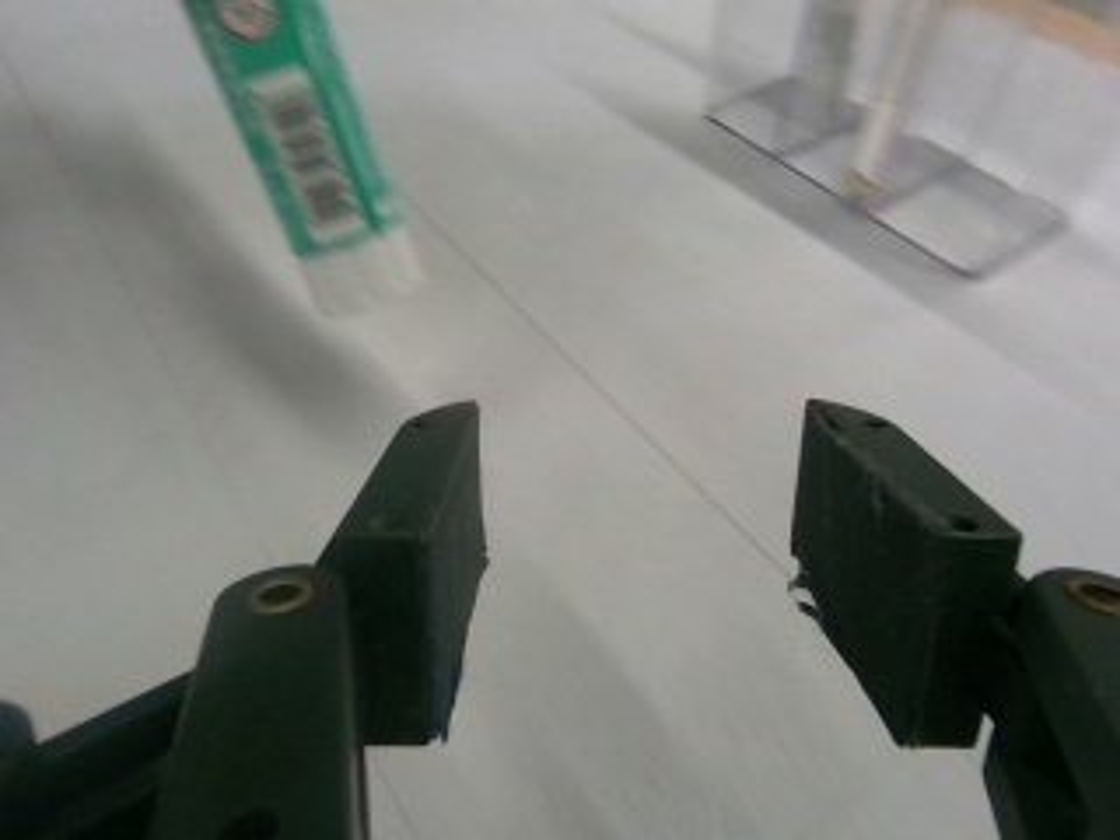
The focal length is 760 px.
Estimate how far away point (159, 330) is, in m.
0.218
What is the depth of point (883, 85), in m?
0.226
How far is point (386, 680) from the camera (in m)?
0.073
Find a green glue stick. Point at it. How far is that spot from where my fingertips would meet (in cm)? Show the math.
Where the fingertips would meet: pixel (632, 463), depth ≈ 11.2 cm
Green glue stick: pixel (267, 43), depth ≈ 14.5 cm
Forward = object depth - fingertip depth = 14.5 - 11.2 = 3.3 cm
Right of the fingertips ≈ -6.7 cm
Down from the fingertips ≈ -7.8 cm
Total distance = sqrt(forward^2 + right^2 + down^2) = sqrt(3.3^2 + (-6.7)^2 + (-7.8)^2) = 10.8 cm
